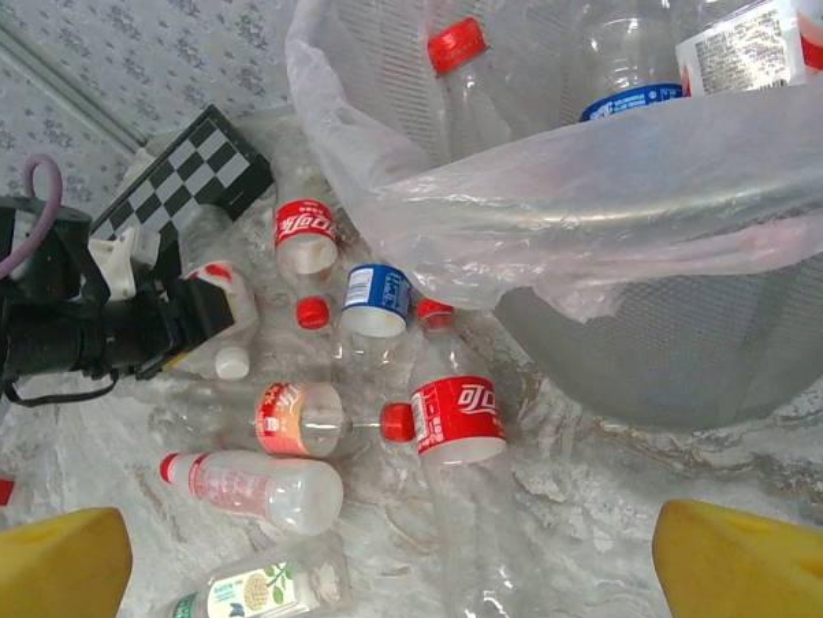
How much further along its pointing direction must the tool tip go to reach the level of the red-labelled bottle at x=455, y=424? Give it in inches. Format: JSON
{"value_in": 8.9}
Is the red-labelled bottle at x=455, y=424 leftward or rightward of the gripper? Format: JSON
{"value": "right"}
